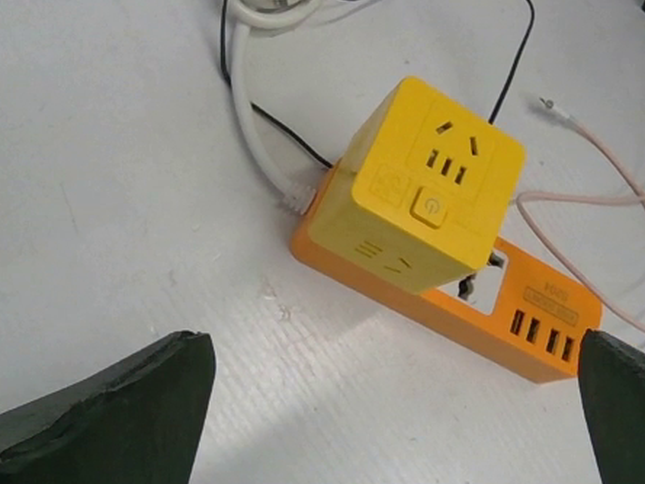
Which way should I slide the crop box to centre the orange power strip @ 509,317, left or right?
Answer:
Right.
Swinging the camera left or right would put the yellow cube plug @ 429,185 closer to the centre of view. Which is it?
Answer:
Right.
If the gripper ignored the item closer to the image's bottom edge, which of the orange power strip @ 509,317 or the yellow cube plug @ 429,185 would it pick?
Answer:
The yellow cube plug.
